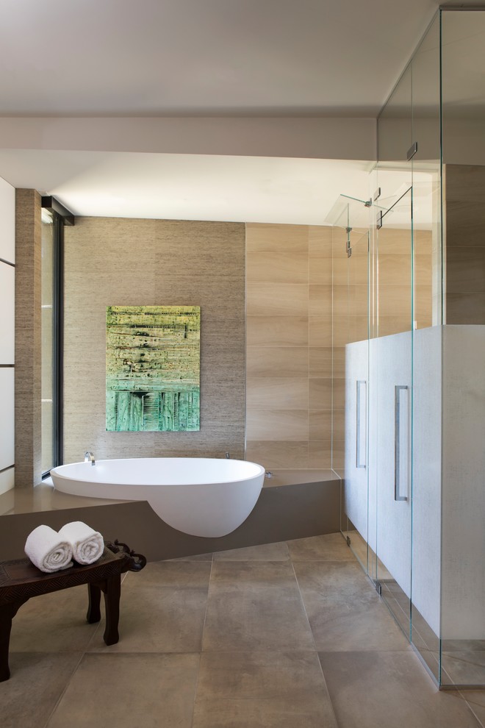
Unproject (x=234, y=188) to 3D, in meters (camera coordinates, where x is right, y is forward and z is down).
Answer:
(-0.06, 3.96, -1.25)

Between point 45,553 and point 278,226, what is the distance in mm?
3428

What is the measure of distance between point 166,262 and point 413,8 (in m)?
2.92

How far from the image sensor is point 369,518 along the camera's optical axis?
11.2 ft

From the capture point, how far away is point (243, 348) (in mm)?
4867

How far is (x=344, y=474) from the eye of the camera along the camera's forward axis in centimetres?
411

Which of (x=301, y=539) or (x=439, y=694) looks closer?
(x=439, y=694)

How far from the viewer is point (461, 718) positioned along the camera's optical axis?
1.98m

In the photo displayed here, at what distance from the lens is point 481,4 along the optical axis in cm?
231

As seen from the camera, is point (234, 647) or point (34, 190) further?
point (34, 190)

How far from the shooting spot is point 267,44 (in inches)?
102

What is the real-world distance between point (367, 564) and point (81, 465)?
2.25 metres

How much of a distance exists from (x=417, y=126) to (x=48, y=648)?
292 centimetres

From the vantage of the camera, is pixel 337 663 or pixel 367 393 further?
pixel 367 393

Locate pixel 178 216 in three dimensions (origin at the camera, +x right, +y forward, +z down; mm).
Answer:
(-549, 4738, -1257)

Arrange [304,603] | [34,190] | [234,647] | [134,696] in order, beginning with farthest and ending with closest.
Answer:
[34,190] > [304,603] > [234,647] > [134,696]

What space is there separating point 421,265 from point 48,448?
3421 mm

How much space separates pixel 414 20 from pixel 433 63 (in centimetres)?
22

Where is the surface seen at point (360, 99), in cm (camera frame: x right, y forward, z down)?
(66, 309, -147)

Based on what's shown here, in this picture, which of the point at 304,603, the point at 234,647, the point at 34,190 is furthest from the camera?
the point at 34,190

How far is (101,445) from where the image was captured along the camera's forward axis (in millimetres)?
4789

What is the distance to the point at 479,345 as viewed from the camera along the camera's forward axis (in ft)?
7.25

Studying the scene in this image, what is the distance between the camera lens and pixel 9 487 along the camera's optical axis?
392 cm
